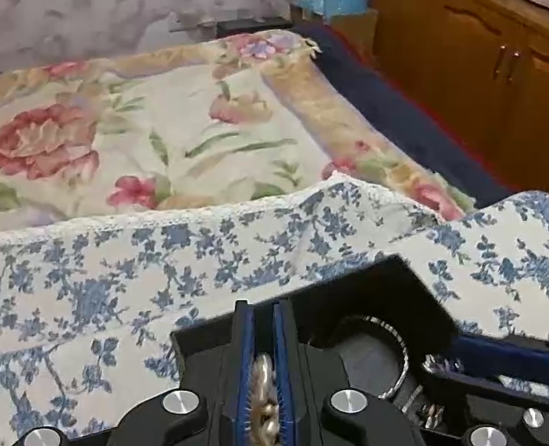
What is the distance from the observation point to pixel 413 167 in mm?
863

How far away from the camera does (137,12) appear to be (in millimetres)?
1717

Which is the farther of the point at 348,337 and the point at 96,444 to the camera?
the point at 348,337

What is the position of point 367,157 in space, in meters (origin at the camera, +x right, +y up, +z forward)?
(0.185, 0.128, 0.871)

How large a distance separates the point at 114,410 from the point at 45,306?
347mm

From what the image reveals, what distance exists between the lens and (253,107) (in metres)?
1.00

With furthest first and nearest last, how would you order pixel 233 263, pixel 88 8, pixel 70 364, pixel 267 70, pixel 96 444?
pixel 88 8 > pixel 267 70 > pixel 233 263 > pixel 70 364 > pixel 96 444

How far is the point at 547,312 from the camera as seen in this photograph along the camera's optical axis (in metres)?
0.28

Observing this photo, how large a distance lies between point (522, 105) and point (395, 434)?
147.6 cm

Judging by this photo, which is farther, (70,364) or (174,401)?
(70,364)

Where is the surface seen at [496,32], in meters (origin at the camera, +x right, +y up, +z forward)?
(0.742, 0.624, 1.259)

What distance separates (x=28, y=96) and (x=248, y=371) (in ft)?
3.71

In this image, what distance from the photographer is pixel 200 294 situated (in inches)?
23.31

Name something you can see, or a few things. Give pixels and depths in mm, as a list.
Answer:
- wooden cabinet (520, 57): 1203 mm
- rose-patterned cover (91, 144): 861 mm
- box (382, 283): 244 mm

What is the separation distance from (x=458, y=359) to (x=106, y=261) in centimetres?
54.0

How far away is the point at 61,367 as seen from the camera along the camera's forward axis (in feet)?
0.75

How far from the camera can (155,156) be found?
0.85 meters

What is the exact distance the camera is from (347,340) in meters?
0.26
